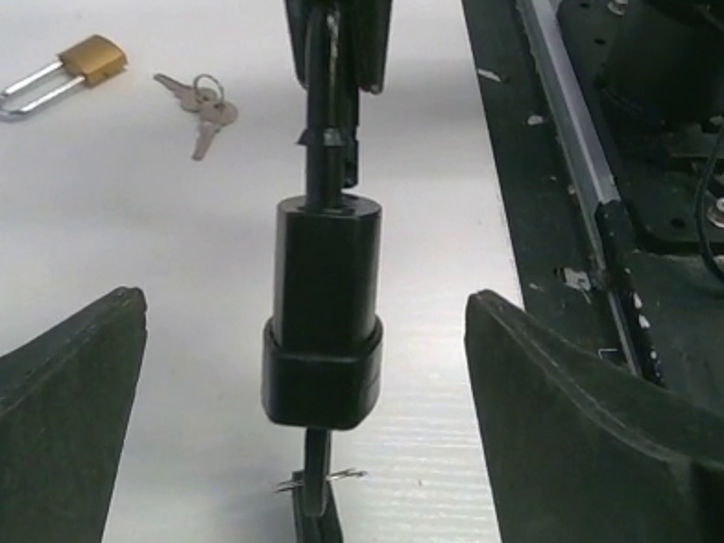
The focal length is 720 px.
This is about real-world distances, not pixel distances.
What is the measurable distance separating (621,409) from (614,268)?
0.792 feet

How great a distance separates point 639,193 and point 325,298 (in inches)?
8.55

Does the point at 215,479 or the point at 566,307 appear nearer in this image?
the point at 215,479

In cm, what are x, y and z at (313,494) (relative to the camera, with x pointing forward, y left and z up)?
(18.6, 1.3, -5.6)

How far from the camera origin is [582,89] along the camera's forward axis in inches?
15.10

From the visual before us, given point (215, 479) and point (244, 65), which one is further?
point (244, 65)

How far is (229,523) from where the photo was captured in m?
0.23

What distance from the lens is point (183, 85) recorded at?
14.90 inches

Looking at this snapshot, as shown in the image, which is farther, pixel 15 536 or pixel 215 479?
pixel 215 479

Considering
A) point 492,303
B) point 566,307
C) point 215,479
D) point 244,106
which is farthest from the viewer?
point 244,106

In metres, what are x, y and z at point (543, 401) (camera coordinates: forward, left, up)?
(0.102, -0.025, -0.018)

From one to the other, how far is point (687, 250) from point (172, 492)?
228 mm

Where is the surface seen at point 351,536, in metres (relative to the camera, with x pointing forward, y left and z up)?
(0.234, 0.004, -0.083)

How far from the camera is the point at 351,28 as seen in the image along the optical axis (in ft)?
0.53

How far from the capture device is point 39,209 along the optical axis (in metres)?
0.32

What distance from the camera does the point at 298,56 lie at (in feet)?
0.55

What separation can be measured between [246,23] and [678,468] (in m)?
0.41

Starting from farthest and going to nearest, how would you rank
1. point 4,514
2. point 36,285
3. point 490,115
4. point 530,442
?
point 490,115 > point 36,285 > point 530,442 > point 4,514

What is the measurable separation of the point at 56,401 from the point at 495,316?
0.240 feet

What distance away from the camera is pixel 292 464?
0.814 ft

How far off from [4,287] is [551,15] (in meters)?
0.34

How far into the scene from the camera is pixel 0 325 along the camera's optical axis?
10.93 inches

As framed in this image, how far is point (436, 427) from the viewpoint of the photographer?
10.22 inches
